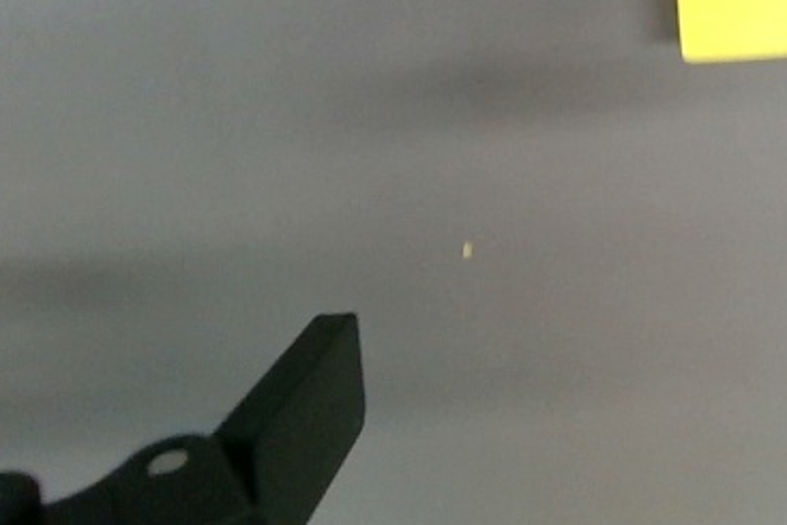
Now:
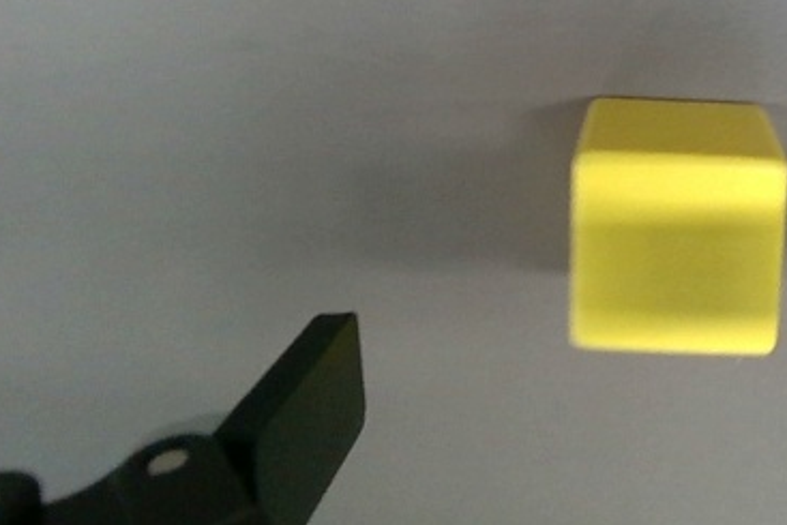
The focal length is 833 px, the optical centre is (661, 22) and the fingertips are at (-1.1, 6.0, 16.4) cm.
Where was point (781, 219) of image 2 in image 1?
out of view
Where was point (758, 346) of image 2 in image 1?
out of view
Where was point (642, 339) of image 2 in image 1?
[723, 52]
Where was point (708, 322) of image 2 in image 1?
[760, 38]
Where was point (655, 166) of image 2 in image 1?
out of view
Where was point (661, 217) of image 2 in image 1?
out of view
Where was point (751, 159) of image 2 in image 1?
out of view
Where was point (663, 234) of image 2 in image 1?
out of view
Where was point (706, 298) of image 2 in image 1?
[757, 23]
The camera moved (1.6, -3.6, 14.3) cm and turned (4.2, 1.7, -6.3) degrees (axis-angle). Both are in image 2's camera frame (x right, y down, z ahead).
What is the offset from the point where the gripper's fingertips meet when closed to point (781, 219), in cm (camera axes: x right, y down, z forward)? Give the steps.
In image 1: out of view, so can't triangulate
Depth by eye ~ 19.1 cm
Right of the camera = (x - centre x) * depth / focal length = (781 - 661) * 19.1 / 833 = 2.8 cm
Down from the camera = (y - centre y) * depth / focal length = (219 - 22) * 19.1 / 833 = 4.5 cm
From the fingertips = (right, down, depth) - fingertips = (2.8, 4.5, 19.1) - (-1.1, 6.0, 16.4) = (3.9, -1.5, 2.7) cm
Between the fingers? no
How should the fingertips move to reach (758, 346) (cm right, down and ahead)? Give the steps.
In image 1: out of view, so can't triangulate
Depth by eye ~ 19.5 cm
Right of the camera = (x - centre x) * depth / focal length = (758 - 661) * 19.5 / 833 = 2.3 cm
Down from the camera = (y - centre y) * depth / focal length = (346 - 22) * 19.5 / 833 = 7.6 cm
From the fingertips = (right, down, depth) - fingertips = (2.3, 7.6, 19.5) - (-1.1, 6.0, 16.4) = (3.4, 1.6, 3.1) cm
Between the fingers? no
